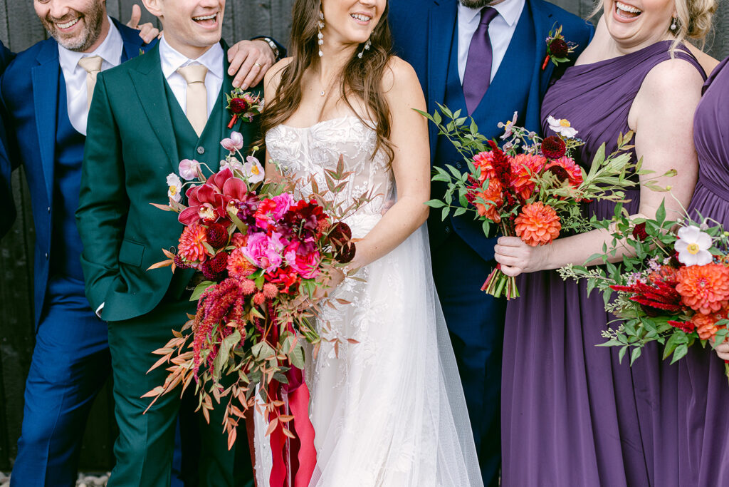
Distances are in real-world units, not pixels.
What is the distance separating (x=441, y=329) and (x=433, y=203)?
55 centimetres

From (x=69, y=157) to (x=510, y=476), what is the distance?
2291mm

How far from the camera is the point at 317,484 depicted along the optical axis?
91.0 inches

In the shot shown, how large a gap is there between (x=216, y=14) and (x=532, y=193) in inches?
53.8

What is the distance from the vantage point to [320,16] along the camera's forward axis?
2557mm

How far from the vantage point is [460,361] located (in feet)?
9.55

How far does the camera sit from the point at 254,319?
2.04 meters

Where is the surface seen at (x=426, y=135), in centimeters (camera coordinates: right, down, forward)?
(23, -40, 249)

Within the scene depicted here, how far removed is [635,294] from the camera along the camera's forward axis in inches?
81.4

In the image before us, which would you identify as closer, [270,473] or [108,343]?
[270,473]

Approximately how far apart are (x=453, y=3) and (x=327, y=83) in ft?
2.19

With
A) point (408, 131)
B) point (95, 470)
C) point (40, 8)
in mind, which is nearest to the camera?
point (408, 131)

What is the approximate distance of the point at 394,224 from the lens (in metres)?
2.40

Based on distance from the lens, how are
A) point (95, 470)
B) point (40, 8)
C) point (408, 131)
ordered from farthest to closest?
1. point (95, 470)
2. point (40, 8)
3. point (408, 131)

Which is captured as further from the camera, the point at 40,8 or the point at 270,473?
the point at 40,8

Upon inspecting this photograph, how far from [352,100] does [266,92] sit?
413mm

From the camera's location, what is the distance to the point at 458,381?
262 centimetres

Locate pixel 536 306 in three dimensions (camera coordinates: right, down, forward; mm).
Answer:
(667, 246, 2627)

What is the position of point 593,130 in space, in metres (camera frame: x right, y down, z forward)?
(0.82, -0.41, 2.43)

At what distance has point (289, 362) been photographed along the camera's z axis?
7.17 feet

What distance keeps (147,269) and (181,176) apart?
491mm

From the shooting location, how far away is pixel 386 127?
2439 mm

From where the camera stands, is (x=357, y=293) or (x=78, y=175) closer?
(x=357, y=293)
